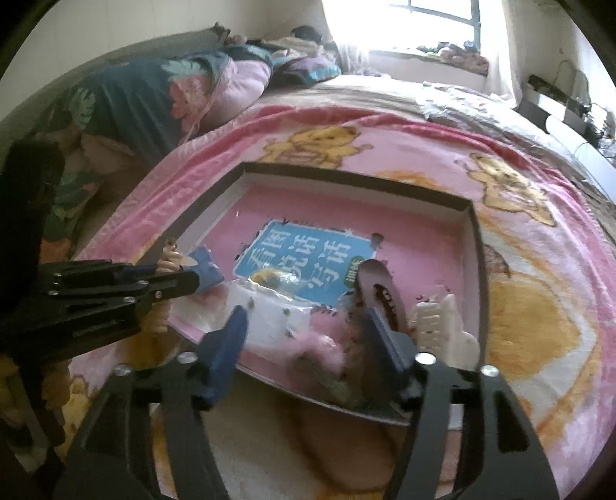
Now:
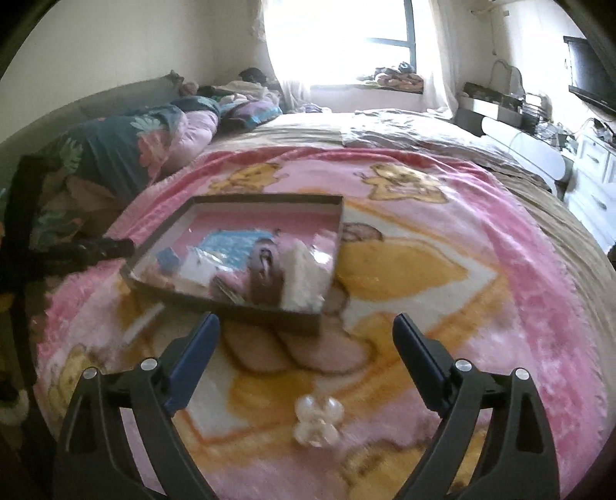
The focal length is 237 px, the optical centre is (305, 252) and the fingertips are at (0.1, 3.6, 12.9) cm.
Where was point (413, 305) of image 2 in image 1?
[541, 385]
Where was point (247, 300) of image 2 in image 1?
[351, 385]
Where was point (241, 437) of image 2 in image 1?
out of view
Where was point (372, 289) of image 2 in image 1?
[506, 358]
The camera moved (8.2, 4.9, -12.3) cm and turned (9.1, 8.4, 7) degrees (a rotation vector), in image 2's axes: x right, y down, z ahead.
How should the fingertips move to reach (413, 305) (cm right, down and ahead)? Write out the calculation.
Match in image 1: (541, 385)
Lens distortion: too large to triangulate
Estimated depth ~ 23.6 cm
Right of the camera ~ 11.8 cm
Down from the camera ~ 5.8 cm
Offset = (right, down, depth) - fingertips = (11.8, 5.8, 23.6) - (0.1, 3.6, 12.9) = (11.7, 2.2, 10.7) cm
Is that point where the fingertips would close? no
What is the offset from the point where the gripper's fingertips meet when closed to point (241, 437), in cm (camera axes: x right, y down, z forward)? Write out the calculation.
Match in image 1: out of view, so can't triangulate
Estimated depth ~ 14.3 cm
Right of the camera ~ -5.2 cm
Down from the camera ~ 14.9 cm
Offset = (right, down, depth) - fingertips = (-5.2, 14.9, 14.3) - (0.1, 3.6, 12.9) = (-5.3, 11.3, 1.4) cm
Is that point where the fingertips would close? no
